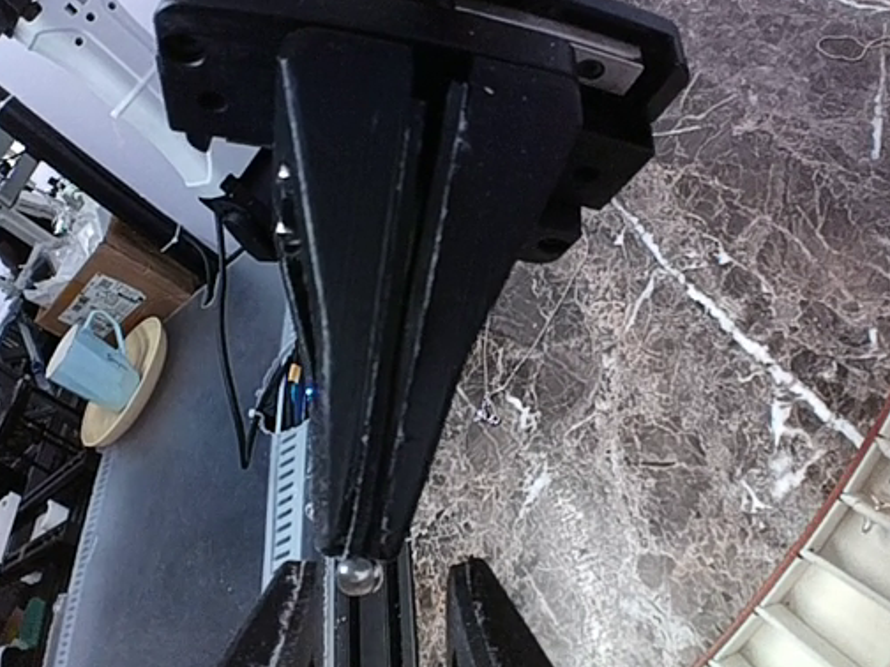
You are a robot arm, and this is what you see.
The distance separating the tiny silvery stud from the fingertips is 1 cm.
